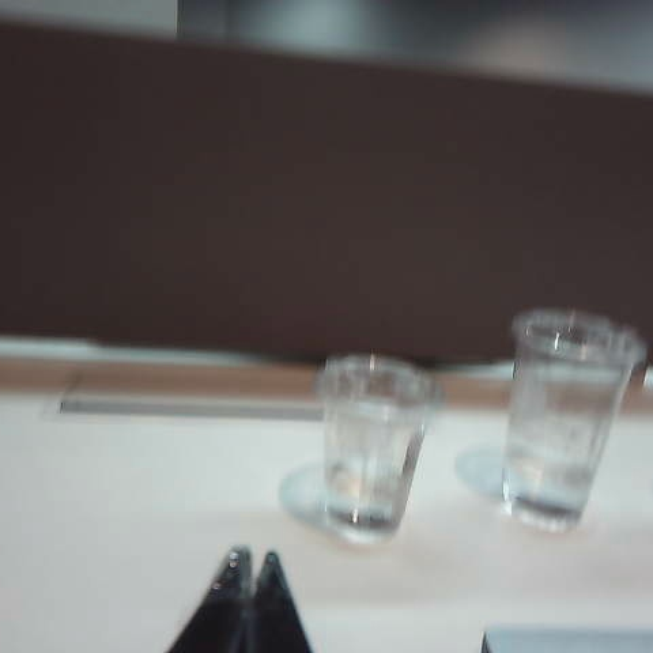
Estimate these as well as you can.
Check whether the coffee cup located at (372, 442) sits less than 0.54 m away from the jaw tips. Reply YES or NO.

YES

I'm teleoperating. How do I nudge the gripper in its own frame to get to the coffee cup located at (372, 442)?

right 0.046 m, down 0.203 m, forward 0.278 m

